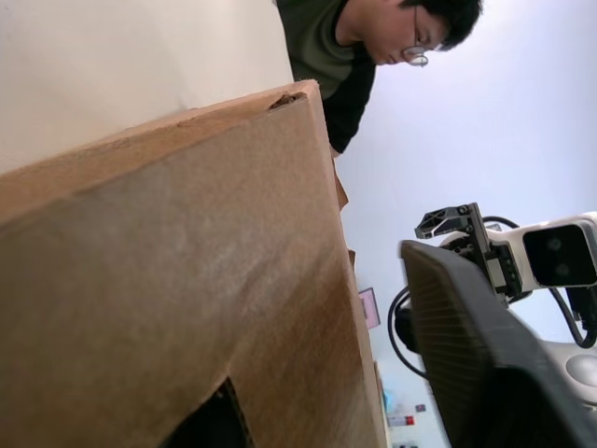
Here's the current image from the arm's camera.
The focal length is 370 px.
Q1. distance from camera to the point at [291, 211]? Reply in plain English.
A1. Somewhere near 2.7 inches.

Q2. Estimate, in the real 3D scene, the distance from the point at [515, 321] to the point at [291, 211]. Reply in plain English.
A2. Around 1.7 inches.

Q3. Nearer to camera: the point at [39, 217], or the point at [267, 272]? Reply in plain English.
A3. Closer: the point at [39, 217]

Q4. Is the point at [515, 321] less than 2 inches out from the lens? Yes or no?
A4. No.

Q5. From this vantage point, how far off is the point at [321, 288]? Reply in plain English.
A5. Close to 2.9 inches.

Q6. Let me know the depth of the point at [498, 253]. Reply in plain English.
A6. Close to 10.4 inches.

